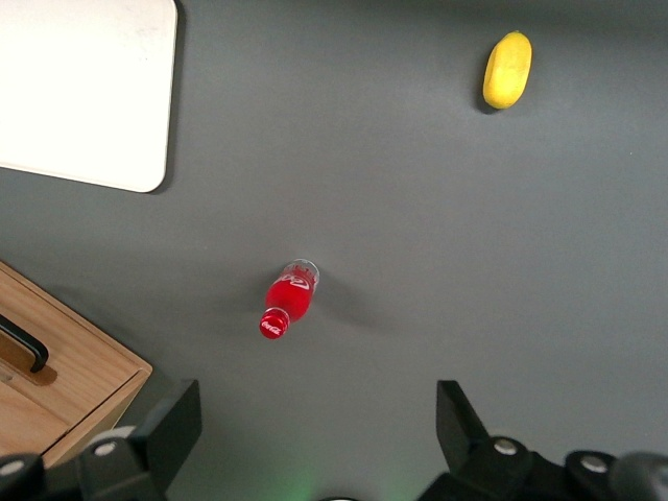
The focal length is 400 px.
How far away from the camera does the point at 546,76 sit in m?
0.52

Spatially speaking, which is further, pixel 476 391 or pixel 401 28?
pixel 476 391

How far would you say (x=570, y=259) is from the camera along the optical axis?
22.53 inches

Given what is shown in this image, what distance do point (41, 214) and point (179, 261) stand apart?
0.22m

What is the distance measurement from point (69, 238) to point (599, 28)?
790 mm

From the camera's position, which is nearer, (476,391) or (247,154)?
(247,154)

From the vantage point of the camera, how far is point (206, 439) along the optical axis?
67.1 centimetres

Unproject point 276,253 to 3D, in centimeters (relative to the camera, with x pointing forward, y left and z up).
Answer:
(59.0, 9.2, -0.3)

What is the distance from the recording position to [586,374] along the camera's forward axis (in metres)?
0.61

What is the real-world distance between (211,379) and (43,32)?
546 millimetres

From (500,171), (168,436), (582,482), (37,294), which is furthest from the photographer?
(37,294)

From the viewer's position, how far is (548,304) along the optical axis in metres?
0.59

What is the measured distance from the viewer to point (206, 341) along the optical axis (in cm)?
62.8

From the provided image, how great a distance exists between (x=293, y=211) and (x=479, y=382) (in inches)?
15.24

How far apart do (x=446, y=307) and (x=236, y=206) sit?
1.117ft

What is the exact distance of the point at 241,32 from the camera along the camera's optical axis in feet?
1.72

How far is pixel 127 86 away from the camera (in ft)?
1.79

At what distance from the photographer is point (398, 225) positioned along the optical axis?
22.54 inches

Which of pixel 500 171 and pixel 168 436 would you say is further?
pixel 500 171

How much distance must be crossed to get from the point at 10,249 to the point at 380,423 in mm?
636

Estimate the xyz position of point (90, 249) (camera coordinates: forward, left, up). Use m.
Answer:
(0.604, 0.376, 0.001)

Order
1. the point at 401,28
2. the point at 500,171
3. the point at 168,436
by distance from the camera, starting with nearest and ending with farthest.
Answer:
the point at 168,436 → the point at 401,28 → the point at 500,171

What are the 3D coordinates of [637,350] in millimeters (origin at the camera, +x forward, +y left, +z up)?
(599, -449, -149)
